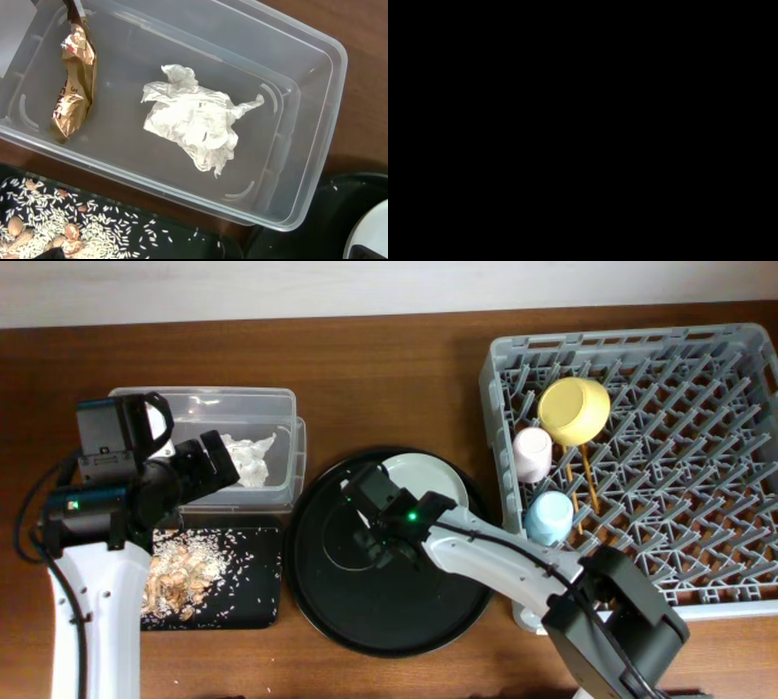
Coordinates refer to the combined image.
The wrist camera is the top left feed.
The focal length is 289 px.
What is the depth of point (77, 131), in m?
0.32
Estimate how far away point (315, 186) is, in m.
0.25
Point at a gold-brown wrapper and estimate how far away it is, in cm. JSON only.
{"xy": [71, 84], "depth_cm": 29.2}
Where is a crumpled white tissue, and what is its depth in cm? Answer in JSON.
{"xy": [191, 124], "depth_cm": 29.8}
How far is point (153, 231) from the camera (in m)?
0.32
